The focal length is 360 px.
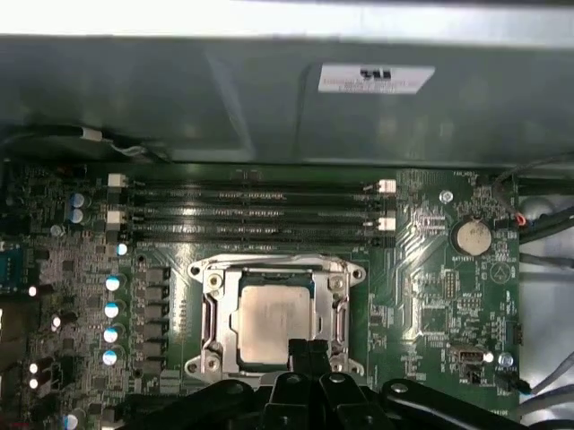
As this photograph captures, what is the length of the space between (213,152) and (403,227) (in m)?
0.118

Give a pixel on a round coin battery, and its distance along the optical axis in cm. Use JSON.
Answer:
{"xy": [471, 236], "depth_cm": 20.2}

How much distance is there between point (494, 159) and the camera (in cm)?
18.9

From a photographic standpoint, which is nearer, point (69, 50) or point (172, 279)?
point (69, 50)

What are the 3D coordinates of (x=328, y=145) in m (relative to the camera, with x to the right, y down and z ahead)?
(0.021, -0.036, 0.174)

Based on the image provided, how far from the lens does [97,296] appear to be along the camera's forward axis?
0.673 ft

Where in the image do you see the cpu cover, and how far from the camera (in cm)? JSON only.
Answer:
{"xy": [340, 300], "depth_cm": 20.1}

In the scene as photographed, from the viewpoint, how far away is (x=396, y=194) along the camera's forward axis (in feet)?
0.686

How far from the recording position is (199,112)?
0.135m

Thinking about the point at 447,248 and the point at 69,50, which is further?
the point at 447,248

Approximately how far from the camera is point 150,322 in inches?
7.92

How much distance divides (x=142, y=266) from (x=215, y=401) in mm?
123

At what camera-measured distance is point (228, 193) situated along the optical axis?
20.7 centimetres

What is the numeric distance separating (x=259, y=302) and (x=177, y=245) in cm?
5.8

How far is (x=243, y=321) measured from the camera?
0.648 feet

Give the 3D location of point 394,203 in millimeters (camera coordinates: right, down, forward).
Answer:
(59, -8, 193)

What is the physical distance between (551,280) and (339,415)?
202 mm

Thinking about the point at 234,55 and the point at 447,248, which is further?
the point at 447,248

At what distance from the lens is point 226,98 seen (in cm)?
11.9
